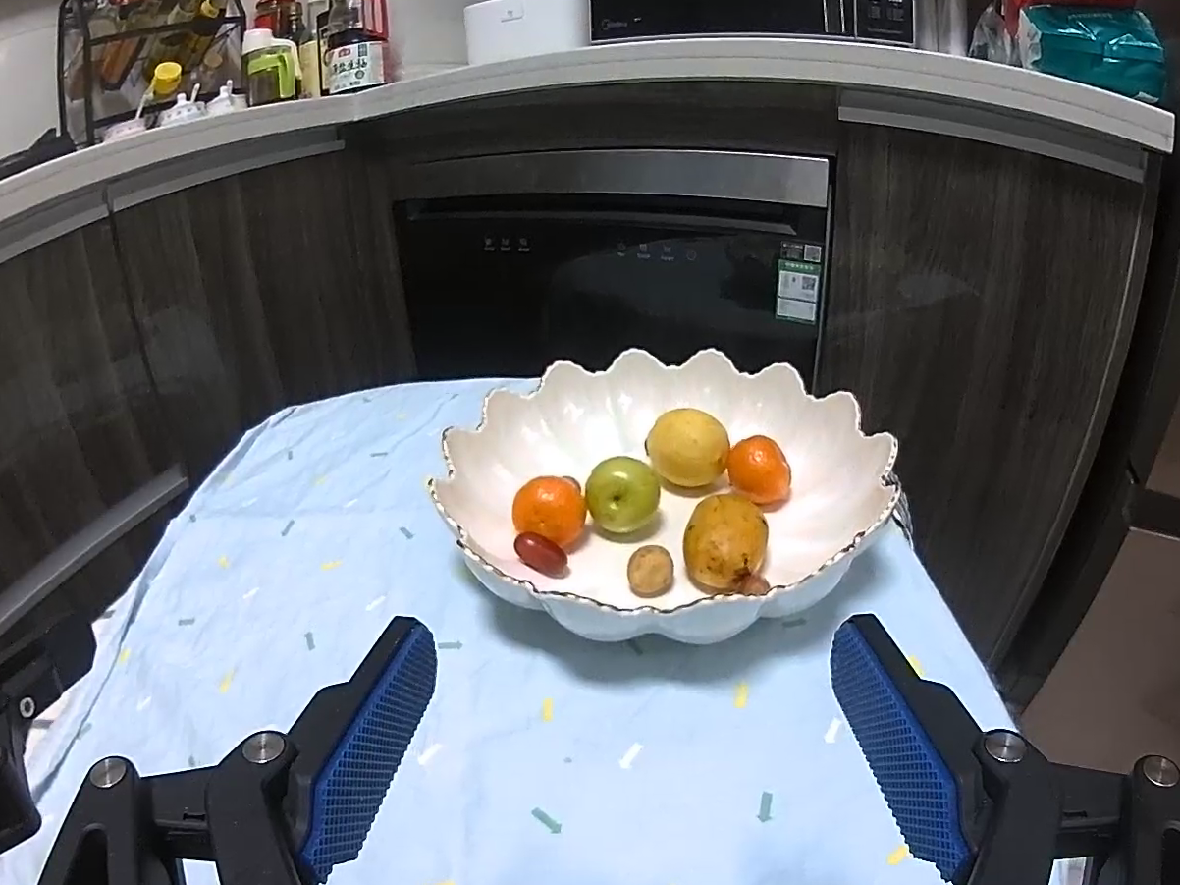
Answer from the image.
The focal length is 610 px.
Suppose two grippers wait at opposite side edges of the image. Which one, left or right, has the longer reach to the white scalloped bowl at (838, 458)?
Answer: Left
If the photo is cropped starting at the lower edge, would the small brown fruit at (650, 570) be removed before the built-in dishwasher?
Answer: Yes
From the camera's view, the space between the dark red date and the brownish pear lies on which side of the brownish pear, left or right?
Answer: Left
